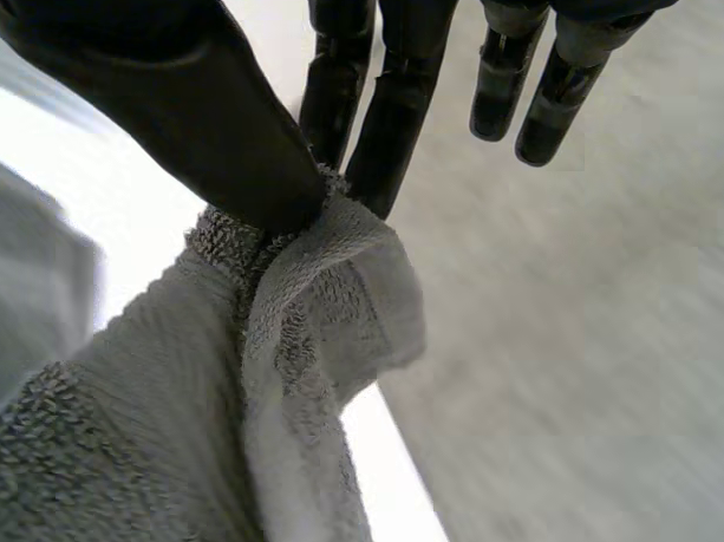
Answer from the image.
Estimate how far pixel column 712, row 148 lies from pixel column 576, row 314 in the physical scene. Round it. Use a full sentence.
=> The estimated distance from pixel column 712, row 148 to pixel column 576, row 314 is 24 cm.
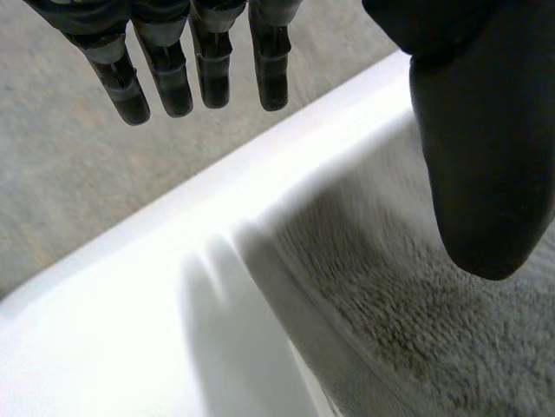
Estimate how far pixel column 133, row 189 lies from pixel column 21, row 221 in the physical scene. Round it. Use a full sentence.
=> The estimated distance from pixel column 133, row 189 to pixel column 21, row 221 is 15 cm.
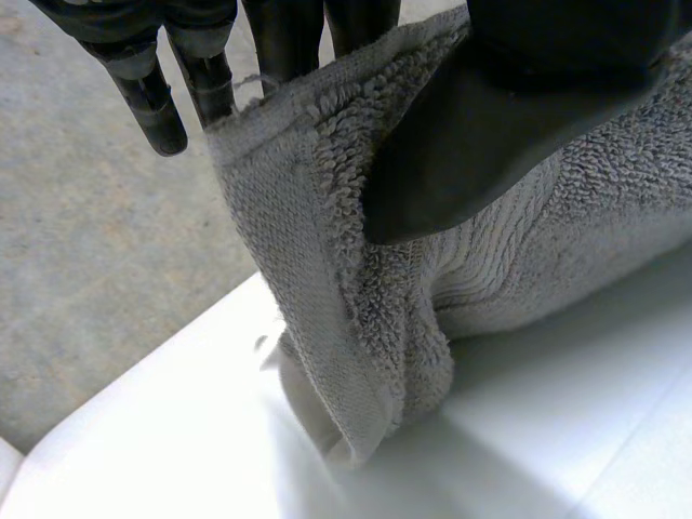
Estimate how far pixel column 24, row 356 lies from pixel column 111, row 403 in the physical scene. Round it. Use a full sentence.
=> The estimated distance from pixel column 24, row 356 to pixel column 111, row 403 is 13 cm.
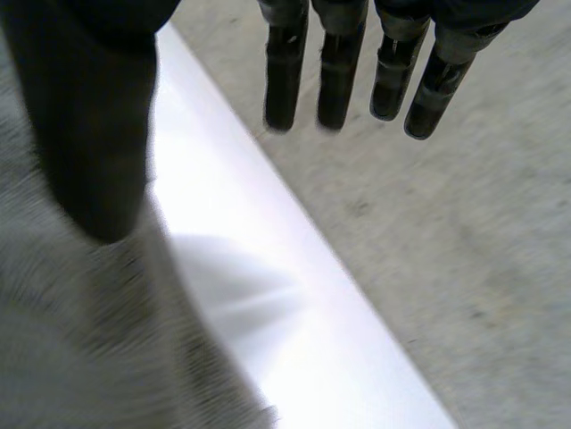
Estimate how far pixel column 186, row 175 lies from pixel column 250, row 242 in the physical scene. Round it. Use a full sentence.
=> The estimated distance from pixel column 186, row 175 to pixel column 250, row 242 is 10 cm.
